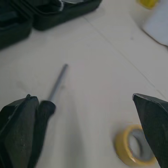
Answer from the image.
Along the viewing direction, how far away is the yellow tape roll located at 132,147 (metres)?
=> ~0.164 m
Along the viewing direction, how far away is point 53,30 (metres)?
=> ~0.244 m
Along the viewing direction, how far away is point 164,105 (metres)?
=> ~0.072 m
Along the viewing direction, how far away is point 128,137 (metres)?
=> ~0.168 m
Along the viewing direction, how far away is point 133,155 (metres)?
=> ~0.155 m
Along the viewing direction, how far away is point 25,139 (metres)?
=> ~0.068 m
